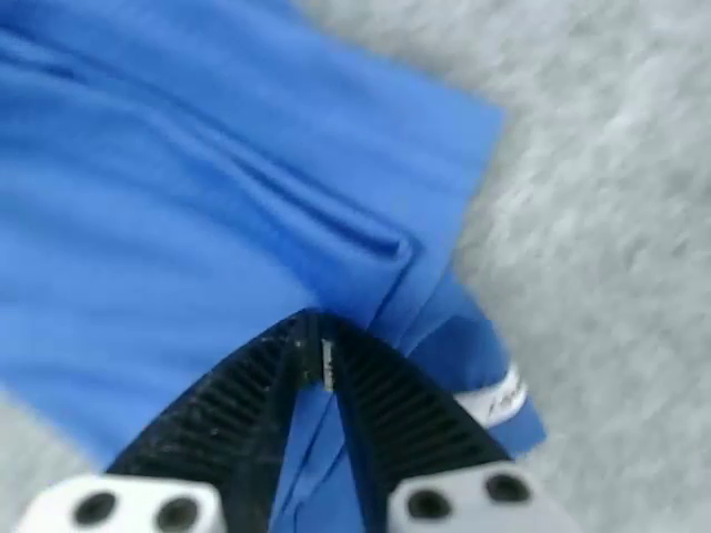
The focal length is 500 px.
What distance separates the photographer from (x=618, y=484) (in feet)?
0.514

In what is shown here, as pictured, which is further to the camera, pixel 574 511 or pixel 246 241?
pixel 574 511

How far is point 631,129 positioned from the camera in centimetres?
11.0

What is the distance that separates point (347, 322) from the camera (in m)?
0.122

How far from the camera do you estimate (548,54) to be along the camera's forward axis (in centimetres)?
10.4

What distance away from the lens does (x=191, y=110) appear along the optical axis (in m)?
0.106

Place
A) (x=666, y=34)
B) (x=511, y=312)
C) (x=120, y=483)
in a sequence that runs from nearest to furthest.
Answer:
(x=120, y=483)
(x=666, y=34)
(x=511, y=312)

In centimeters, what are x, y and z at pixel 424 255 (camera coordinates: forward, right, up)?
(11.5, 1.7, 0.1)

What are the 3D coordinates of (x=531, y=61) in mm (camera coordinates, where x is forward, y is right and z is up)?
(104, 37, 41)

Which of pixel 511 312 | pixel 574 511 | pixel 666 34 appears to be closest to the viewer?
pixel 666 34

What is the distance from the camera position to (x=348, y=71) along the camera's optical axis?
0.104 metres

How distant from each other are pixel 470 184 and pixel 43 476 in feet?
0.506

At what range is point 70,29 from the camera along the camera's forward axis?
101 mm

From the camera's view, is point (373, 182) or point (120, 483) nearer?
point (120, 483)

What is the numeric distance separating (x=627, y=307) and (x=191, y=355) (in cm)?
11.2

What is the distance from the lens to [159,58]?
0.103 metres

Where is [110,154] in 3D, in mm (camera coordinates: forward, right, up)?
(110, -52, 23)

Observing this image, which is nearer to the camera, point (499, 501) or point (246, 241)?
point (499, 501)

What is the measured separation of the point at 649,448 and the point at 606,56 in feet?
0.375

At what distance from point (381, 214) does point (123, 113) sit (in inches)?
2.29

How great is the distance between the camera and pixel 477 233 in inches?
4.74

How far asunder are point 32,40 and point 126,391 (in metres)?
0.087
